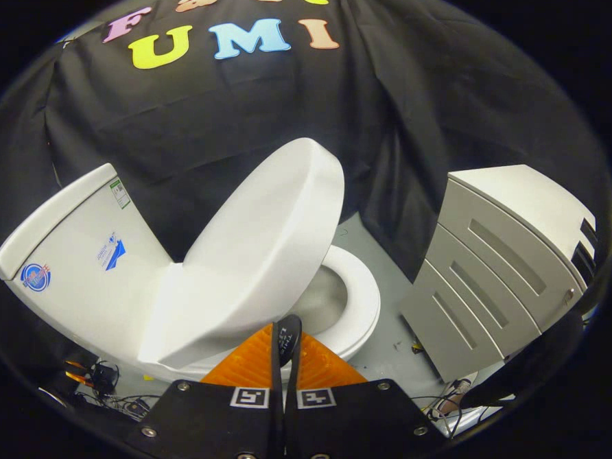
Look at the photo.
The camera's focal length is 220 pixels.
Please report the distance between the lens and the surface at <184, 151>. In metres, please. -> 0.859 m
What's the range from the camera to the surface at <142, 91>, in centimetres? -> 61.5 cm
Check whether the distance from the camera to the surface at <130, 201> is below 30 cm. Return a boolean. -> false
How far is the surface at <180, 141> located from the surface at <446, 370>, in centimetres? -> 135.8 cm
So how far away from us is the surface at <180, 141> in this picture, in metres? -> 0.827 m
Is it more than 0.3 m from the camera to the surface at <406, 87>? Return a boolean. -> true
